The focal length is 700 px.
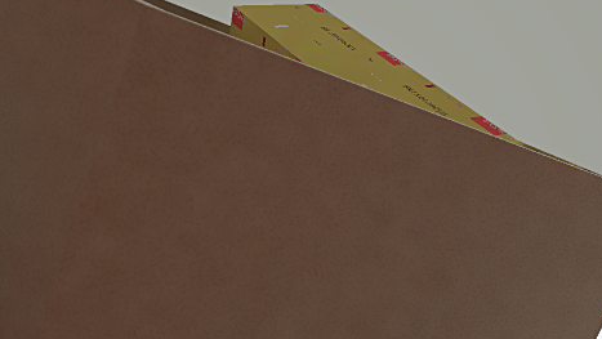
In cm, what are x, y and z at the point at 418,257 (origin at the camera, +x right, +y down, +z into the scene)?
(5.7, 4.2, 33.7)

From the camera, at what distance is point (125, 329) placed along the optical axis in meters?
0.258

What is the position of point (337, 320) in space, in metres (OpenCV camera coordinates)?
(0.017, 0.070, 0.322)

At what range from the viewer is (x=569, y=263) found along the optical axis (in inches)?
16.44

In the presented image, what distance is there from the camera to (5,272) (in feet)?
0.897

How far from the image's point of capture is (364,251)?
0.315 metres

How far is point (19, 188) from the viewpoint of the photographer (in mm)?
278

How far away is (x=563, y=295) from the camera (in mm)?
429

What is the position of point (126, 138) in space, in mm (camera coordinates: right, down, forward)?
(-57, -10, 232)

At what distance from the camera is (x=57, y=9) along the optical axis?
0.281 m

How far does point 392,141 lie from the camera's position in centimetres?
30.0

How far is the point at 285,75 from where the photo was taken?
0.845 ft
